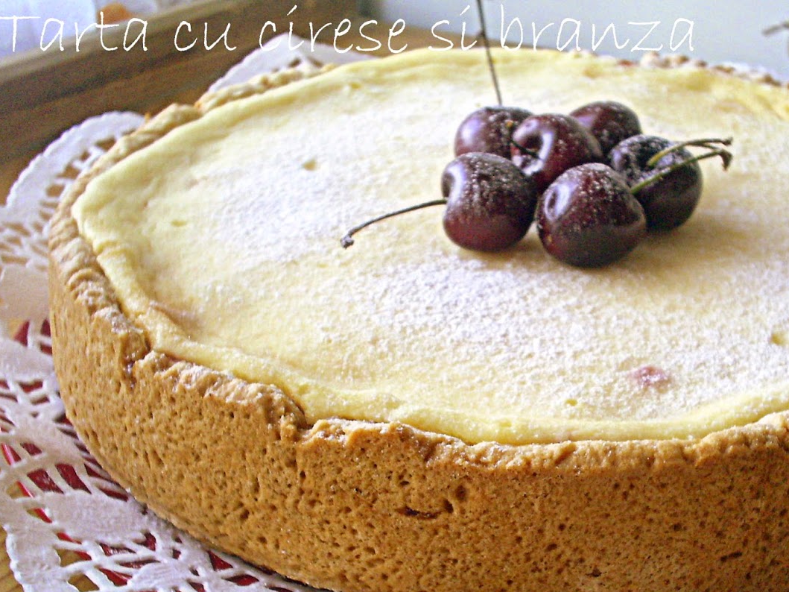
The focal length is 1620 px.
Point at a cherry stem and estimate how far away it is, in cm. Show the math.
Location: (682, 165)
Opposite edges: (630, 190), (728, 152)
Apparent size = √((728 - 630)² + (190 - 152)²) = 105 px
Actual size ≈ 2.6 cm
Distance from the camera = focal length · actual size / apparent size = 1620 · 2.6 / 105 = 40.1 cm
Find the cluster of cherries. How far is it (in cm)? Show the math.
Location: (564, 180)
Opposite edges: (342, 238), (728, 162)
Apparent size = √((728 - 342)² + (238 - 162)²) = 393 px
Actual size ≈ 9.8 cm
Distance from the camera = focal length · actual size / apparent size = 1620 · 9.8 / 393 = 40.4 cm
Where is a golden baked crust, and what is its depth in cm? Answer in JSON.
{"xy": [559, 490], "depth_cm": 34.6}
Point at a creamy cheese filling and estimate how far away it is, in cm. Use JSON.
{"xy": [524, 315], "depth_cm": 38.7}
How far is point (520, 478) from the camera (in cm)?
34.6
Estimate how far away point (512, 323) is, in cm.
38.4
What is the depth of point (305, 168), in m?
0.445
